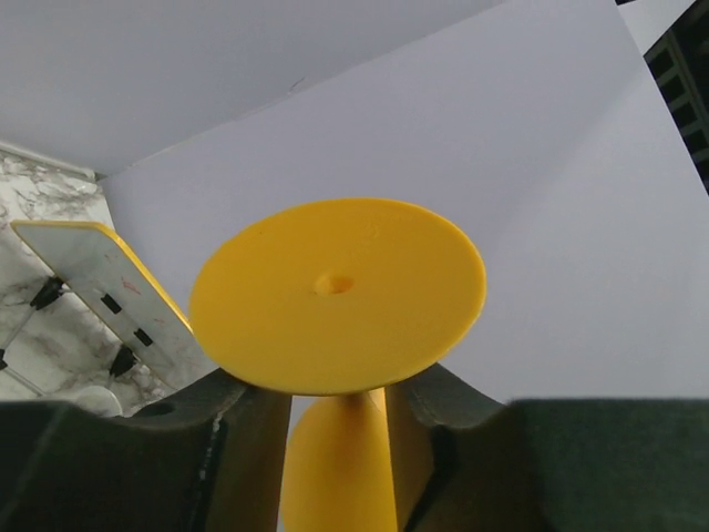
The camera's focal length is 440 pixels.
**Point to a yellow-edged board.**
<94, 266>

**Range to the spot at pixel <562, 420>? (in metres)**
0.033 metres

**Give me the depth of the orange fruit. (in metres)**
Not found

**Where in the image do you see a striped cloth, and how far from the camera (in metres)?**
No striped cloth in this image

